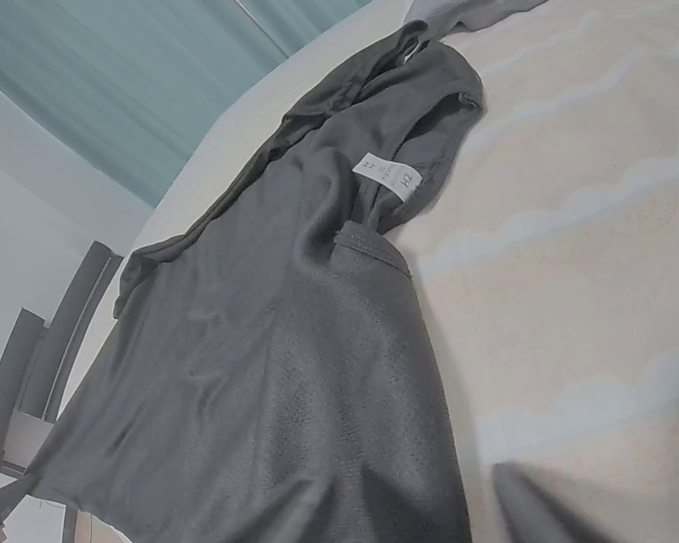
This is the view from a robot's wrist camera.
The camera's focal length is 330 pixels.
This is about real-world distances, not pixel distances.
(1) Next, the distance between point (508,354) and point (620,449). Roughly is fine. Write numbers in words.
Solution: Two inches.
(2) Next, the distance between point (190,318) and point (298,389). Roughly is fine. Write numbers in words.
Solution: Nine inches.
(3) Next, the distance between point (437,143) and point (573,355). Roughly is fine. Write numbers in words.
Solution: Six inches.
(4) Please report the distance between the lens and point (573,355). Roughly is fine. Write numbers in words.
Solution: Three inches.
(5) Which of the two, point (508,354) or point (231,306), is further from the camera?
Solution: Point (231,306).
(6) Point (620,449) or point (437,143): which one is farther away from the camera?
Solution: Point (437,143).
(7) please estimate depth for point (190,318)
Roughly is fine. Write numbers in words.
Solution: Fourteen inches.
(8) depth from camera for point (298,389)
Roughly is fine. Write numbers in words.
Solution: Six inches.
